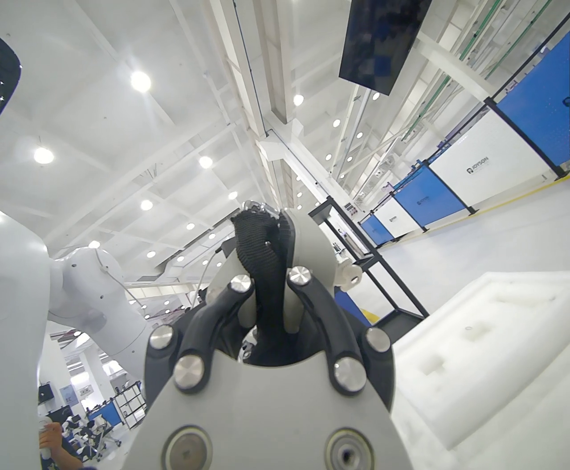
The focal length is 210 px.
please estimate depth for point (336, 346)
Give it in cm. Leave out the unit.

6.4

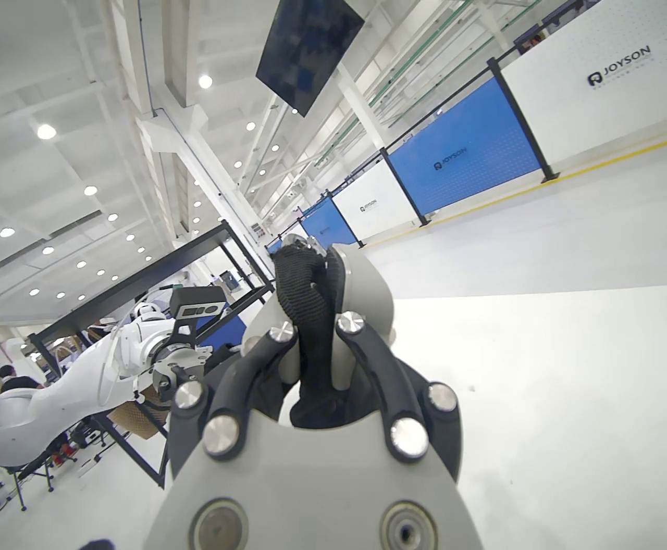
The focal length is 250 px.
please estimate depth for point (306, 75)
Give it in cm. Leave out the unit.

307.9

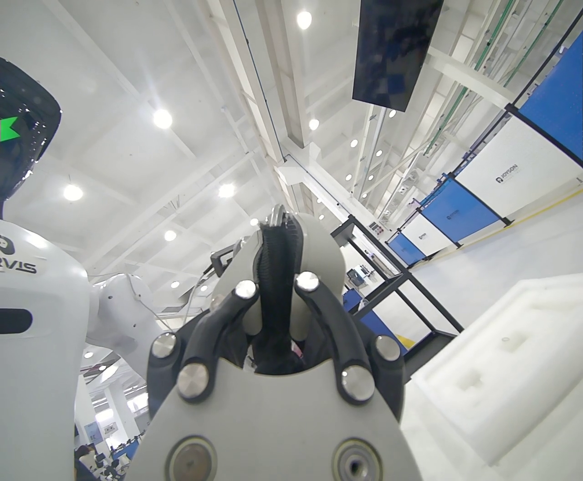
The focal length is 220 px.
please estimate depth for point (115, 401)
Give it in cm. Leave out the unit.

468.9

